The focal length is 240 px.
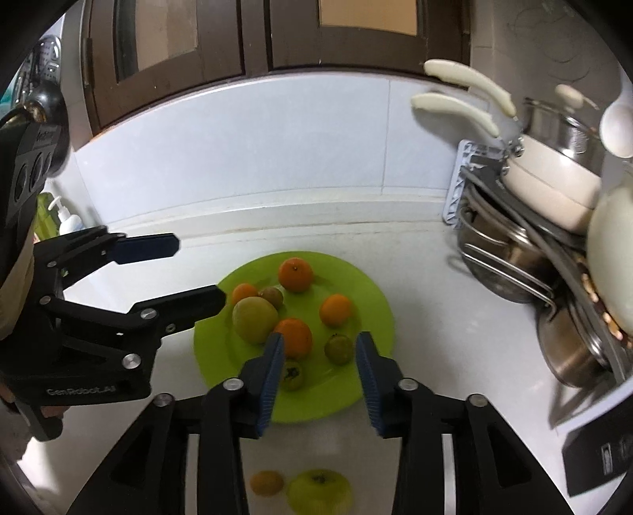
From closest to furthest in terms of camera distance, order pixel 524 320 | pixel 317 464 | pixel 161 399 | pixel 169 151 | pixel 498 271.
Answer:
pixel 161 399 → pixel 317 464 → pixel 498 271 → pixel 524 320 → pixel 169 151

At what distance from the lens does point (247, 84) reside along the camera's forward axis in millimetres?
255

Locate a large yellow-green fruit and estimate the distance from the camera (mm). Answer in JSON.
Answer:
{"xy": [254, 320], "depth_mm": 229}

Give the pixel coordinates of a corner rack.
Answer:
(572,269)

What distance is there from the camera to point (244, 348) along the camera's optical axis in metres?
0.248

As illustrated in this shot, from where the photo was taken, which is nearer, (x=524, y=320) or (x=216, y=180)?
(x=524, y=320)

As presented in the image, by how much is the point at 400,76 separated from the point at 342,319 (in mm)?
381

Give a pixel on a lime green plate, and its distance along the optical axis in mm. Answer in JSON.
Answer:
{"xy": [356, 309], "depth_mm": 274}

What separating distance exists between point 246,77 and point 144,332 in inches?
15.89

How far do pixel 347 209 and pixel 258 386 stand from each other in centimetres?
35.8

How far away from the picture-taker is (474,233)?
0.292 metres

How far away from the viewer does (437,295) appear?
0.298 m

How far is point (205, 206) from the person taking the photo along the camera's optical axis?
0.386 meters

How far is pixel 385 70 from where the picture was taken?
0.957ft

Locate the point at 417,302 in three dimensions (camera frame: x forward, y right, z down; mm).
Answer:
(291, 123, 39)

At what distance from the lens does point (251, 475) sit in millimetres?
156

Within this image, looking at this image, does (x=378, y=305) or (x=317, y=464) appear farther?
(x=378, y=305)

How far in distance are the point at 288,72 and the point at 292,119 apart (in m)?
0.098

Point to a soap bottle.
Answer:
(69,220)

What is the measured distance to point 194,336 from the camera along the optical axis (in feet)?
0.793

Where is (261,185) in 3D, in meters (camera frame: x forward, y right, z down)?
(0.373, -0.096, -0.140)

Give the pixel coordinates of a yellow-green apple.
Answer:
(319, 491)
